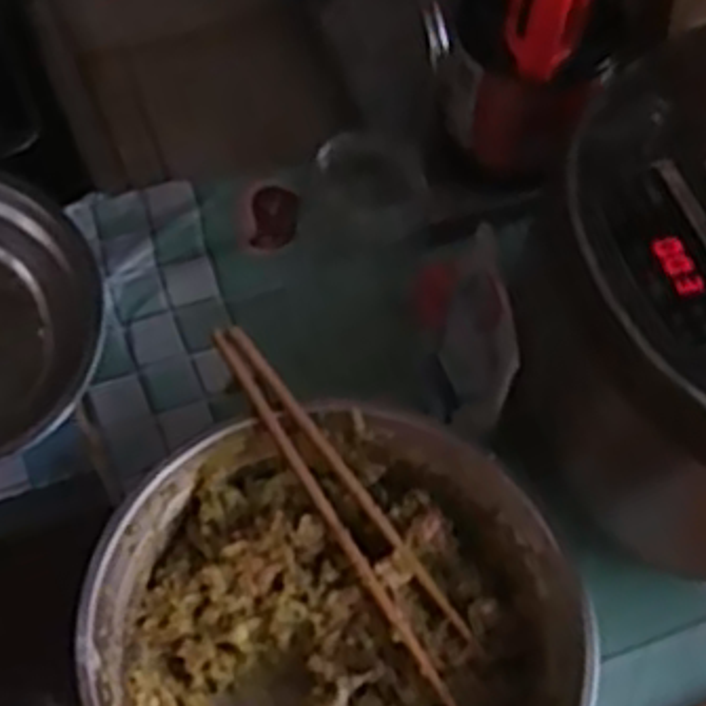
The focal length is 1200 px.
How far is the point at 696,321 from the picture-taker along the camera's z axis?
52.9cm

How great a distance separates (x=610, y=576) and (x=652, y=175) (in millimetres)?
252

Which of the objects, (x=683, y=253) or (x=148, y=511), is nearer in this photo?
(x=683, y=253)

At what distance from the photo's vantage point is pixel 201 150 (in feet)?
2.77

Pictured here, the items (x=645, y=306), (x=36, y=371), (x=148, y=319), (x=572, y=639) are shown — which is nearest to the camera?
(x=645, y=306)

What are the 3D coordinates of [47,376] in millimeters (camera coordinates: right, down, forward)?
(-175, 13, 687)

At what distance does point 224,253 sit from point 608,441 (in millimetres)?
290

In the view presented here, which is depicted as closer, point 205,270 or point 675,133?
point 675,133

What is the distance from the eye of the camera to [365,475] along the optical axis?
67.4 centimetres

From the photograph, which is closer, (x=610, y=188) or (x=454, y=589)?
(x=610, y=188)

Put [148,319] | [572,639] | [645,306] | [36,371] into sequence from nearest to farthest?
1. [645,306]
2. [572,639]
3. [36,371]
4. [148,319]

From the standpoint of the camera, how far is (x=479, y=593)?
65.0 centimetres

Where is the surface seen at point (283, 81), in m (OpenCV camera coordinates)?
(-0.050, -0.195, 0.869)

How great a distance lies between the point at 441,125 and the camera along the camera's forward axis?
0.82m

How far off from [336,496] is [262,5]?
0.44 meters

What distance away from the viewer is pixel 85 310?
696 millimetres

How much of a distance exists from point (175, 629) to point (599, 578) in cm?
24.8

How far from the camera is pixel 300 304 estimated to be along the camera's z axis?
80.0 centimetres

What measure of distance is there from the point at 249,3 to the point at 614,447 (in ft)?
1.58

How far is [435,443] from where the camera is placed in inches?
25.96

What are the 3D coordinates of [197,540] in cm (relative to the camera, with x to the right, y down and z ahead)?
(-8.3, 10.0, 63.4)

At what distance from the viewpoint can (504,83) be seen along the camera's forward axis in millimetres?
758

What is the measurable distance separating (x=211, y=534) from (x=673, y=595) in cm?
27.5
